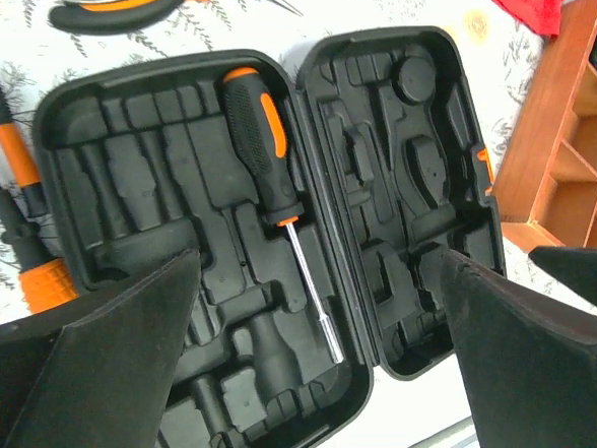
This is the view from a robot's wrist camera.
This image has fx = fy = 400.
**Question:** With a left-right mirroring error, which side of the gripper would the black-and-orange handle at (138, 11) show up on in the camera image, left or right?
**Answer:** right

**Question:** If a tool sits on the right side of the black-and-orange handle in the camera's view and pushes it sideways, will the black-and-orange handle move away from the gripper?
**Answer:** yes

